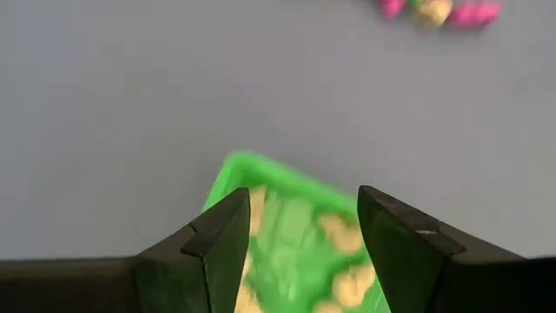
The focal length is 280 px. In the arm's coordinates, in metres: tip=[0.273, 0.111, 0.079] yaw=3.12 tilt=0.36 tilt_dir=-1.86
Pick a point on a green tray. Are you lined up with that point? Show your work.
Green tray: at (287, 216)
Going straight down, the gripper lands at: (292, 193)
Gap right in the picture ≈ 0.005 m
Gap up in the picture ≈ -0.024 m
Picture right, in the arm's axes = (cos(yaw), sin(yaw)) = (cos(3.12), sin(3.12)) = (-1.000, 0.022)
Picture up, in the arm's axes = (-sin(yaw), cos(yaw)) = (-0.022, -1.000)
Move = gap right * picture right + gap up * picture up = 0.005 * (-1.000, 0.022) + (-0.024) * (-0.022, -1.000) = (-0.004, 0.024) m
Target = tip + move = (0.273, 0.111) + (-0.004, 0.024) = (0.269, 0.135) m
Length of the move = sqrt((-0.004)^2 + 0.024^2) = 0.024 m
Lined up (within 0.02 m)? 0.024 >= 0.02, so no
